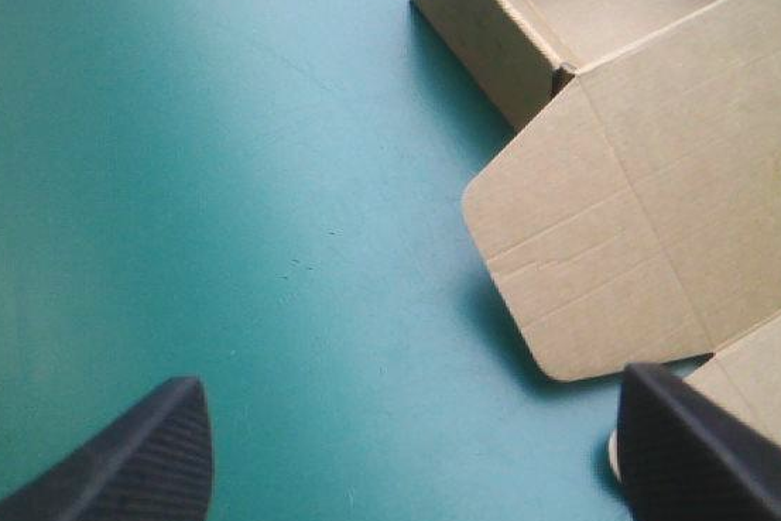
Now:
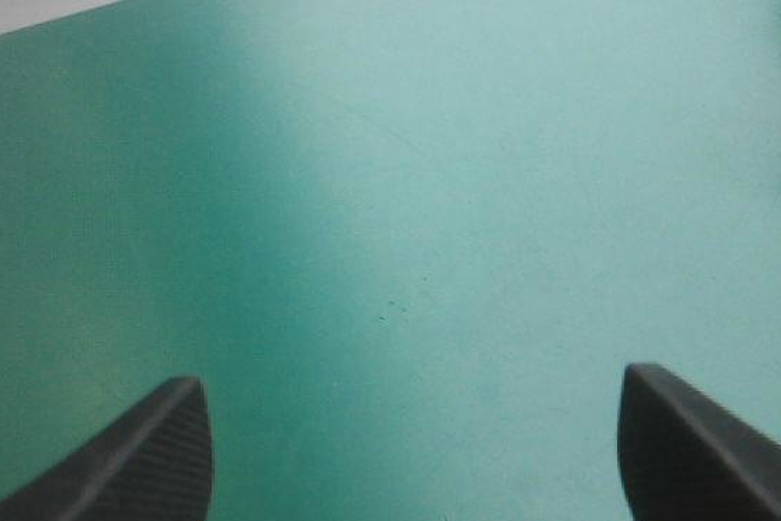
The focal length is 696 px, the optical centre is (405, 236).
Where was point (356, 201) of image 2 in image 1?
[258, 146]
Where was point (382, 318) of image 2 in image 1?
[287, 277]
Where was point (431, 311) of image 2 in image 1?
[340, 268]
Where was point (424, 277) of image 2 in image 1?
[332, 231]
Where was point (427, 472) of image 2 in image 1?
[334, 441]
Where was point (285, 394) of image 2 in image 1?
[182, 363]
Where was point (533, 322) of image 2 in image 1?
[447, 279]
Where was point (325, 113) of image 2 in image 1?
[222, 43]
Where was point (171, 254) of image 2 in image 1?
[48, 208]
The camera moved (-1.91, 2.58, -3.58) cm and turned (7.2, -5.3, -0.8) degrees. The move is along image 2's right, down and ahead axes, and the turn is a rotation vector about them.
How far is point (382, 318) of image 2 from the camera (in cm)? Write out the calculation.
In image 1: (287, 277)
Lens distortion: small
Corrected for the turn = (287, 277) rotated by (-7.2, 5.3, 0.8) degrees = (350, 364)
Shift in y = 364 - 318 = 46 px
Pixels from centre = 364 - 236 = 128 px
Depth = (focal length * move down - pixels from centre * move ahead) / shift = (696 * 2.58 - 128 * (-3.58)) / 46 = (1795.68 - (-458.24)) / 46 = 2253.92 / 46 = 49.0 cm
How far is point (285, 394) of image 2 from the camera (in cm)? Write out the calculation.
In image 1: (182, 363)
Lens distortion: small
Corrected for the turn = (182, 363) rotated by (-7.2, 5.3, 0.8) degrees = (243, 449)
Shift in y = 449 - 394 = 55 px
Pixels from centre = 449 - 236 = 213 px
Depth = (focal length * move down - pixels from centre * move ahead) / shift = (696 * 2.58 - 213 * (-3.58)) / 55 = (1795.68 - (-762.54)) / 55 = 2558.22 / 55 = 46.5 cm
